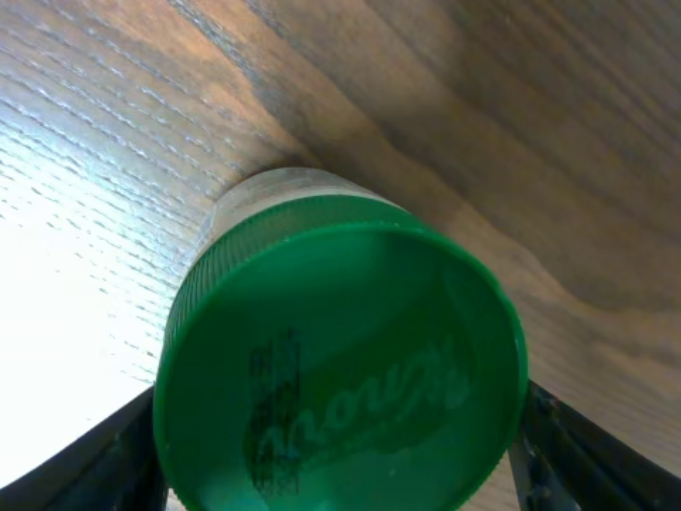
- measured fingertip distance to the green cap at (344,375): 1.9 centimeters
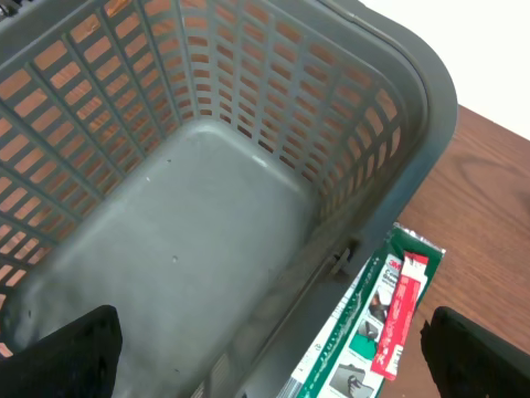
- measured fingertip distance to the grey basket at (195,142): 42.8 centimeters
